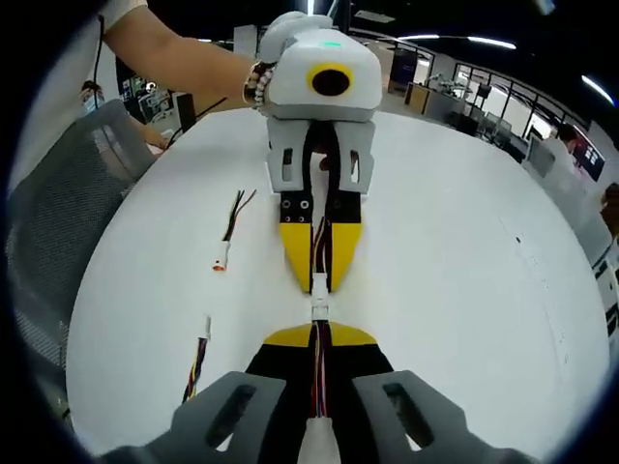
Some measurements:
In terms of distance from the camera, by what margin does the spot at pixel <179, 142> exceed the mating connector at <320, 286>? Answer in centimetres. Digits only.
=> 18
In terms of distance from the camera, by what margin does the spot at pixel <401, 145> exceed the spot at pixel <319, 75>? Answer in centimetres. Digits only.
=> 24
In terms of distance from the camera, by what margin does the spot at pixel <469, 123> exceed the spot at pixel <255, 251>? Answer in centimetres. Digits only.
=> 279
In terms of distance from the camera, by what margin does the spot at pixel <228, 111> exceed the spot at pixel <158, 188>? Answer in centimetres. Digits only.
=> 24
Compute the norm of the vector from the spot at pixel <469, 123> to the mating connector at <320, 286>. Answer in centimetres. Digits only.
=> 495
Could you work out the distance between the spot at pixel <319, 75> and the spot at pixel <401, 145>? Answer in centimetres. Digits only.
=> 30
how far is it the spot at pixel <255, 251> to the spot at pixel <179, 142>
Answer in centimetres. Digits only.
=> 35
